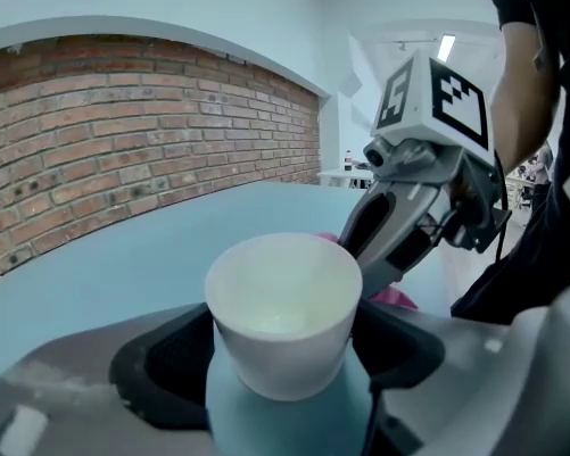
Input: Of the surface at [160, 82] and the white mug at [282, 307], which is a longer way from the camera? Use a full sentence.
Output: Between the surface at [160, 82] and the white mug at [282, 307], the one lying at greater depth is the surface at [160, 82].
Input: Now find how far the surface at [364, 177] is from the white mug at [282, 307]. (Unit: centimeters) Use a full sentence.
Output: distance from the white mug at [282, 307] to the surface at [364, 177] is roughly 116.6 centimeters
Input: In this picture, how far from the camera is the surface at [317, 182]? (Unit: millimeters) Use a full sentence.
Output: From the viewpoint of this photo, the surface at [317, 182] is 1478 millimeters away.
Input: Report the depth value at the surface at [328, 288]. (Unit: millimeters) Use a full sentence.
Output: From the viewpoint of this photo, the surface at [328, 288] is 94 millimeters away.
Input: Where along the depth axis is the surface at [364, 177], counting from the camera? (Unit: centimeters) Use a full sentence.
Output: Seen from the camera, the surface at [364, 177] lies at a depth of 105.8 centimeters.
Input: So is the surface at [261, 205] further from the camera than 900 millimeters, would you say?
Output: nope
